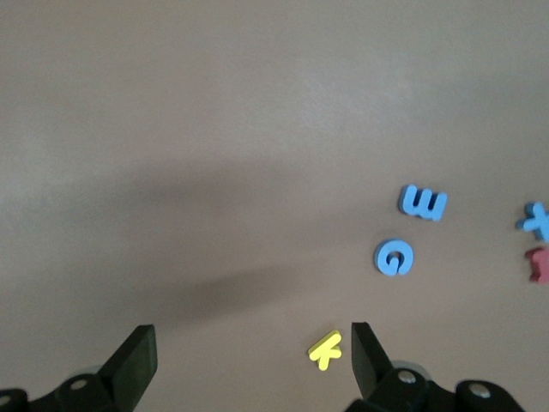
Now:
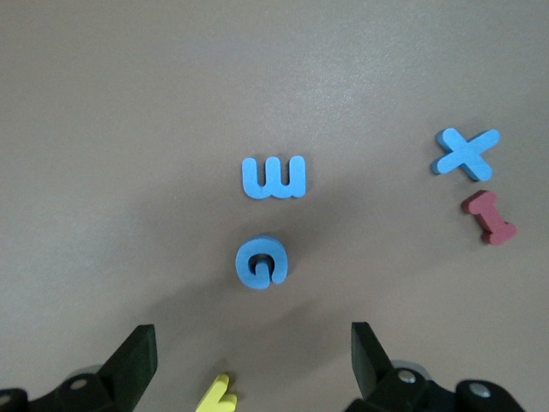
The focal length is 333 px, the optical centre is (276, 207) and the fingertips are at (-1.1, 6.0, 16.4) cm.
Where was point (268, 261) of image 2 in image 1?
[400, 258]
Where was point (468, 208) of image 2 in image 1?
[532, 256]
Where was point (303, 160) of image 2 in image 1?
[446, 196]
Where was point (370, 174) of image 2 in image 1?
[480, 218]
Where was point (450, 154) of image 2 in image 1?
[532, 219]
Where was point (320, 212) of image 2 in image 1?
[442, 235]
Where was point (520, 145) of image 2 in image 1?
out of view
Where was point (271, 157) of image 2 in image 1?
[427, 189]
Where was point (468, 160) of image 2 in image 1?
[542, 226]
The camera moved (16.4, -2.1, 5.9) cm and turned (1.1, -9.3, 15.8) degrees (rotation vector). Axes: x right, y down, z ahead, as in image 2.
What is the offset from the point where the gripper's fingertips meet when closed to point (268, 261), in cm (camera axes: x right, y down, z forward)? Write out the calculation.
Match in image 1: (400, 258)
Lens distortion: small
With the camera's turn undone = (400, 258) rotated by (-1.1, 9.3, -15.8) degrees = (477, 222)
Disparity in x = 477 − 268 = 209 px
Pixels from centre = 477 − 276 = 201 px
Depth = (focal length × move right − pixels from centre × move ahead) ÷ disparity = (333 × 16.4 − 201 × 5.9) ÷ 209 = (5461.2 − 1185.9) ÷ 209 = 4275.3 ÷ 209 = 20.5 cm
Right of the camera = (x − centre x) × depth ÷ focal length = (268 − 276) × 20.5 ÷ 333 = -0.5 cm
Down from the camera = (y − centre y) × depth ÷ focal length = (261 − 207) × 20.5 ÷ 333 = 3.3 cm
Offset = (right, down, depth) − fingertips = (-0.5, 3.3, 20.5) − (-1.1, 6.0, 16.4) = (0.6, -2.7, 4.1) cm
Would the fingertips close on that exact spot? no
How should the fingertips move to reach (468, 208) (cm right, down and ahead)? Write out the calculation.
Match in image 1: (532, 256)
Lens distortion: small
With the camera's turn undone = (532, 256) rotated by (-1.1, 9.3, -15.8) degrees = (637, 179)
Disparity in x = 637 − 468 = 169 px
Pixels from centre = 637 − 276 = 361 px
Depth = (focal length × move right − pixels from centre × move ahead) ÷ disparity = (333 × 16.4 − 361 × 5.9) ÷ 169 = (5461.2 − 2129.9) ÷ 169 = 3331.3 ÷ 169 = 19.7 cm
Right of the camera ≈ 11.5 cm
Down from the camera ≈ 0.0 cm
Offset = (right, down, depth) − fingertips = (11.5, 0.0, 19.7) − (-1.1, 6.0, 16.4) = (12.6, -6.0, 3.3) cm
Would the fingertips close on that exact spot? no
